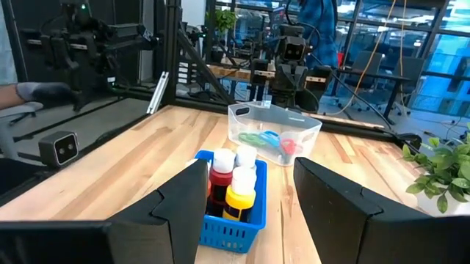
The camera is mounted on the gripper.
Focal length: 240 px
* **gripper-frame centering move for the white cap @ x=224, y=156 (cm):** left by 2 and down by 8
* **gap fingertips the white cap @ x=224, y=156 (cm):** 19
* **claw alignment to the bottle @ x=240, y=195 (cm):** left by 0 and down by 11
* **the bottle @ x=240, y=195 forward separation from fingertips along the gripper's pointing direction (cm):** 13
